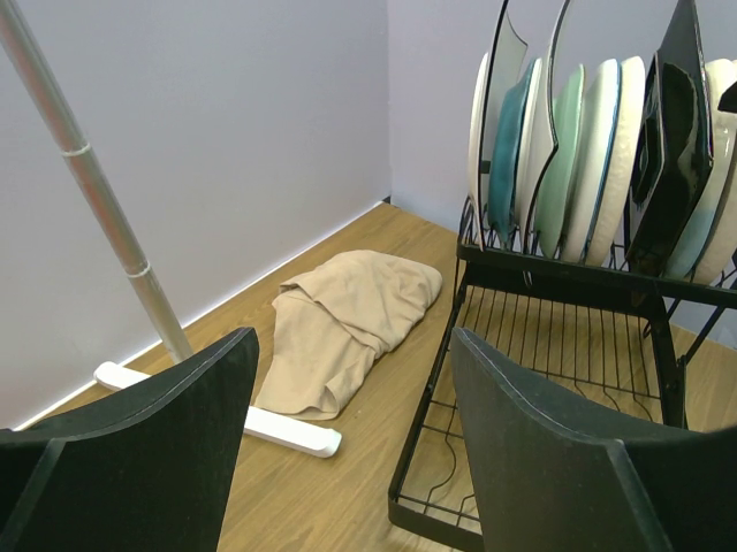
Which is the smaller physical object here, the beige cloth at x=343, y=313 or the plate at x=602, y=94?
the plate

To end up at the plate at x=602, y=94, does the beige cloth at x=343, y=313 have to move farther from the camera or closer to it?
closer

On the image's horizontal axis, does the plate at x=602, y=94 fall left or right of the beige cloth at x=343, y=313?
right

